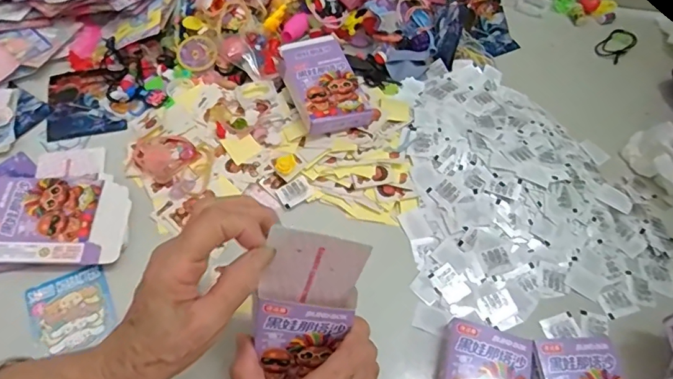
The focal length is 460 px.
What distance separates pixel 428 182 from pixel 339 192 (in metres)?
0.088

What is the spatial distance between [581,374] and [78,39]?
2.044 feet

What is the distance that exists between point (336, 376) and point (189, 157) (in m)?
0.272

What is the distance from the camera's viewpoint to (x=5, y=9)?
54.9 cm

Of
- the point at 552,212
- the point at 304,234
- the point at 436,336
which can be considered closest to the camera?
the point at 304,234

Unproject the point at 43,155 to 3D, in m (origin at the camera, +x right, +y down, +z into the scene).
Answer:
(-0.296, -0.034, 0.468)

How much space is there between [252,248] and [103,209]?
8.40 inches

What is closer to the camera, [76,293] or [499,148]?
[76,293]

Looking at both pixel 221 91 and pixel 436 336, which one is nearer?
pixel 436 336

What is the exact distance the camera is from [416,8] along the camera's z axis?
0.586 m

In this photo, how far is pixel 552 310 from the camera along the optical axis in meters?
0.411

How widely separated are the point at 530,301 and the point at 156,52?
48.2cm

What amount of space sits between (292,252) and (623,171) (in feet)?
1.320

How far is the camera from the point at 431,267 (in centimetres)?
42.6

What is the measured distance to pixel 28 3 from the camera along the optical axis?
0.548m

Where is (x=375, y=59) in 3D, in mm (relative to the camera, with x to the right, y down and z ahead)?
(46, -155, 554)

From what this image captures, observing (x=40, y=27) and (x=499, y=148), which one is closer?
(x=499, y=148)

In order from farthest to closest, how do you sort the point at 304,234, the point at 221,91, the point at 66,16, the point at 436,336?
the point at 66,16, the point at 221,91, the point at 436,336, the point at 304,234

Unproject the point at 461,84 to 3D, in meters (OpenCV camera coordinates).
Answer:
(0.144, -0.120, 0.532)

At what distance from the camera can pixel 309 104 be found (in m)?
0.463

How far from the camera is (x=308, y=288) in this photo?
1.036ft

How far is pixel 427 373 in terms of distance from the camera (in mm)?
382

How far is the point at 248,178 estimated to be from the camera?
0.461 metres
